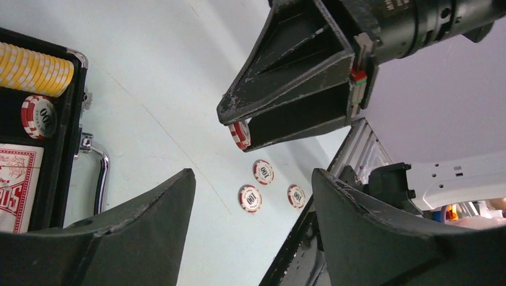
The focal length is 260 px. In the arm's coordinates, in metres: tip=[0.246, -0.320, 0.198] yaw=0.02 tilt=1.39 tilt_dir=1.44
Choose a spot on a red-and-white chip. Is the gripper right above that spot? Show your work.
Red-and-white chip: pixel (250, 196)
Where the gripper would land: (146, 218)
Offset right in the image: about 0.144 m
Offset up in the image: about 0.047 m
Image right, in the arm's axes = (cos(yaw), sin(yaw)) = (cos(0.02), sin(0.02)) = (1.000, 0.020)
Image up, in the arm's axes = (-sin(yaw), cos(yaw)) = (-0.020, 1.000)
Move = offset right * image right + offset up * image up = 0.144 * (1.000, 0.020) + 0.047 * (-0.020, 1.000) = (0.143, 0.050) m
Goal = tip + move = (0.246, -0.320) + (0.143, 0.050) = (0.389, -0.270) m
Distance to move = sqrt(0.143^2 + 0.050^2) = 0.151 m
Lined up (within 0.02 m)? 0.151 >= 0.02, so no
